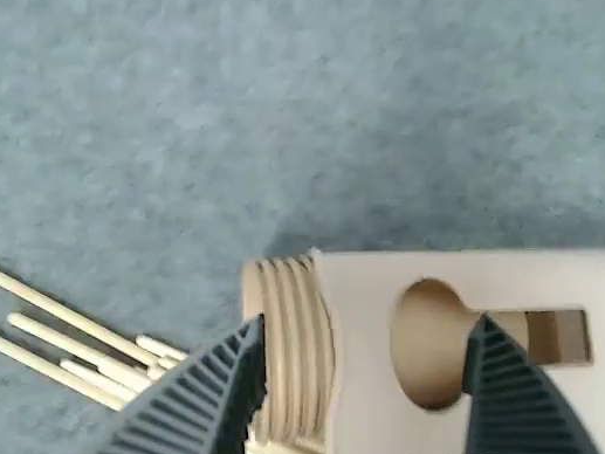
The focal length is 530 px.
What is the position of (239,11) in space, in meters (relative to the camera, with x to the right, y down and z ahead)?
(-0.028, -0.094, 0.233)

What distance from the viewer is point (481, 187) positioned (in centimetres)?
25.0

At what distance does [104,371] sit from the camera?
227 millimetres

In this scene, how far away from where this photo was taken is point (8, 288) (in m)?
0.226

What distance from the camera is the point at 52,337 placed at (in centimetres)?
22.6

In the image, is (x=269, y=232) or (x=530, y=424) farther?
(x=269, y=232)

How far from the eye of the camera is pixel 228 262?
9.35 inches

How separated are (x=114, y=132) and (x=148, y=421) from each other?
0.546 feet

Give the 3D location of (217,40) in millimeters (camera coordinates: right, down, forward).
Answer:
(-37, -81, 232)

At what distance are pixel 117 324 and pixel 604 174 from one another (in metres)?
0.237

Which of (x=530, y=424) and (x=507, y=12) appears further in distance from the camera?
(x=507, y=12)

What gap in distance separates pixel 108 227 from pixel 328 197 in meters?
0.097

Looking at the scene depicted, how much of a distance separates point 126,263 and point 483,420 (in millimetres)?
176

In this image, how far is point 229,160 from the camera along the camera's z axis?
23.4 cm

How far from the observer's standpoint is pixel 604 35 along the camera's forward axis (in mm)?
254

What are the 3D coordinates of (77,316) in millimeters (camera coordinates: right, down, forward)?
(-97, 38, 229)

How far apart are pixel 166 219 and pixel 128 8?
3.61 inches

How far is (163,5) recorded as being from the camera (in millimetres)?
229

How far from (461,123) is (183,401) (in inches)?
7.70

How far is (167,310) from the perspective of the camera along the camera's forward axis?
234 millimetres
